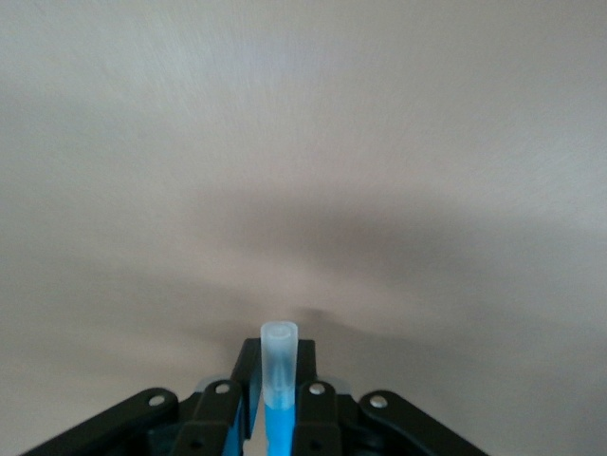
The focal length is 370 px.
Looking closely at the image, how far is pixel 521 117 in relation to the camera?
0.17 m

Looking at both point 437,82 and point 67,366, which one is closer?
point 437,82

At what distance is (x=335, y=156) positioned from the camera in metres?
0.17

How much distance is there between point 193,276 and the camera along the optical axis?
18.6cm

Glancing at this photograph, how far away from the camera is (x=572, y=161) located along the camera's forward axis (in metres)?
0.17

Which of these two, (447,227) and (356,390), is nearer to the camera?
(447,227)

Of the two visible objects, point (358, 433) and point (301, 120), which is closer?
point (358, 433)

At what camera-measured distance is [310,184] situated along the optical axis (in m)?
0.17

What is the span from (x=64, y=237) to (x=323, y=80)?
149mm

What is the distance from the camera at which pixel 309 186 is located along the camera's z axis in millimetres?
175

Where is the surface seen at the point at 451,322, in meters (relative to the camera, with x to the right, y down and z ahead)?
(0.075, 0.048, 0.188)

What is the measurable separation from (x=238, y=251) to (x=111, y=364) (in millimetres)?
97

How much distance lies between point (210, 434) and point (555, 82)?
0.633ft

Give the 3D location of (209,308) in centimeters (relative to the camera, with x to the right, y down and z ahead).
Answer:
(-5.0, 4.1, 19.0)

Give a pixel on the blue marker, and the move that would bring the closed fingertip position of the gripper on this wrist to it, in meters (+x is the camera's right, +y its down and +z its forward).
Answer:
(280,380), offset (0.000, 0.003, -0.011)

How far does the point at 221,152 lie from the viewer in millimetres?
173

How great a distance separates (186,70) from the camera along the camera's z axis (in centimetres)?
16.6
